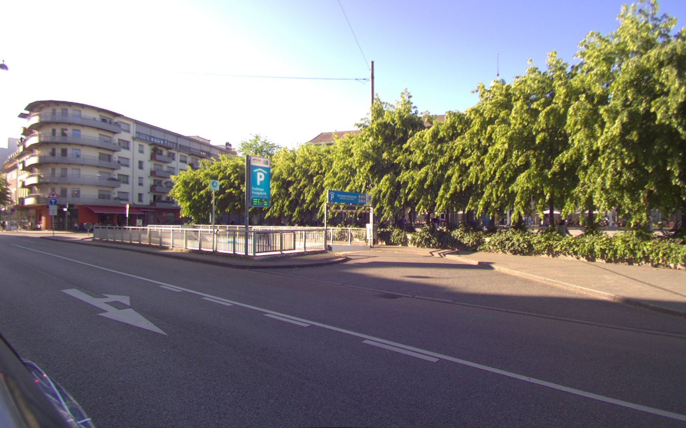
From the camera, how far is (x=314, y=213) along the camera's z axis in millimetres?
27725

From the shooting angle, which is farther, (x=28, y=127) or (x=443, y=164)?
(x=28, y=127)

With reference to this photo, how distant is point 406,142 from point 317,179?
845 centimetres

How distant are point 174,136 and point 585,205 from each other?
71.4 metres

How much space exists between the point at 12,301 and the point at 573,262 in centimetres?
1502

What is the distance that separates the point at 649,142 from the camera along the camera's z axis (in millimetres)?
10527

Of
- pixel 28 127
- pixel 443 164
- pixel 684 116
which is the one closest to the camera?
pixel 684 116

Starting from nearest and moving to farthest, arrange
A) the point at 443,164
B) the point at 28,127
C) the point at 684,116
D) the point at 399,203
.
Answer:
the point at 684,116, the point at 443,164, the point at 399,203, the point at 28,127

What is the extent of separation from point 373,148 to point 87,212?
51385 millimetres

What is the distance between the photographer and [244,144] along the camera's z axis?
5288 centimetres

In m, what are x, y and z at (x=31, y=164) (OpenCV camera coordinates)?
(-43.97, -6.79, 51.30)

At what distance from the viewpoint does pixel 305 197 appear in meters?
27.1

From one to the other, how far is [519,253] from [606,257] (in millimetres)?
3049

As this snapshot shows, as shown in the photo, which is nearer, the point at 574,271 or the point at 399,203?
the point at 574,271

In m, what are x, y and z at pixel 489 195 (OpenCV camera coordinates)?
(6.16, -0.70, 14.47)

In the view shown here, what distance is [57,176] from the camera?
51319mm

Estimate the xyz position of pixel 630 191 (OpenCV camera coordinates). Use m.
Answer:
(8.83, -0.62, 10.76)

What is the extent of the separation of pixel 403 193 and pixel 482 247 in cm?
468

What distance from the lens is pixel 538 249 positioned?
1368 cm

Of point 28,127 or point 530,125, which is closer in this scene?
point 530,125

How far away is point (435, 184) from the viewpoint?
16.9 metres

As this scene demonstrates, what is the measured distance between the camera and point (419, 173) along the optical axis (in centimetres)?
1774

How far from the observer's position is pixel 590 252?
12188 mm
